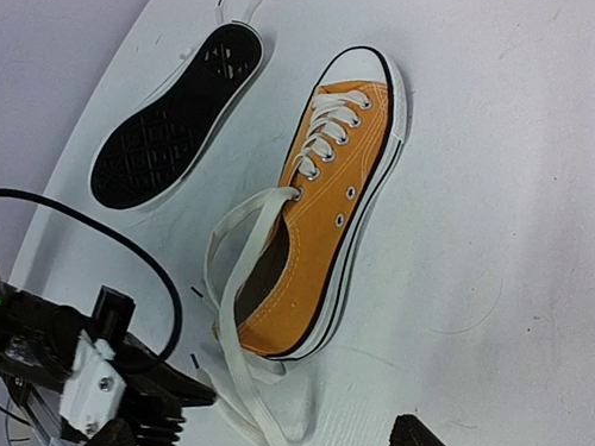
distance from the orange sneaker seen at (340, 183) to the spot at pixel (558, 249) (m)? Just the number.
0.143
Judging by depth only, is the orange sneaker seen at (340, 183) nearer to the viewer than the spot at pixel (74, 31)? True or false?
True
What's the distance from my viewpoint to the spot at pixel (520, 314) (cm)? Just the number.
21.5
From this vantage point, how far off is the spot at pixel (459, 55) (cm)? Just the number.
30.1
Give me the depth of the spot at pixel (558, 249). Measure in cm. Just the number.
21.5
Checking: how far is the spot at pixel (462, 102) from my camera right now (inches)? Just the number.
11.3
